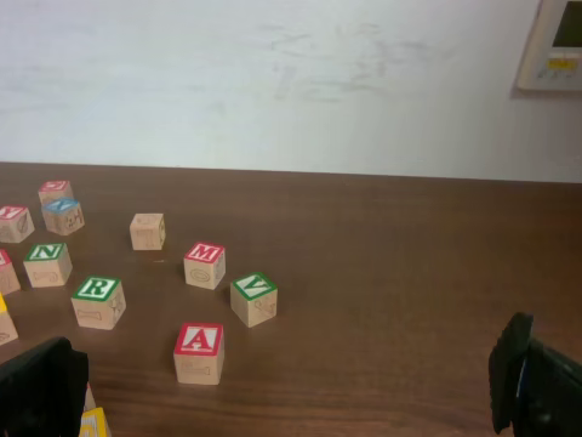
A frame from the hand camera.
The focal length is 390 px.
Estimate the distance between the camera and pixel (27,372).
=> Approximately 7.0 cm
Estimate the distance between the camera and pixel (212,85).
=> Approximately 56.2 cm
Estimate the distance between the camera and pixel (492,380).
=> Approximately 9.5 cm
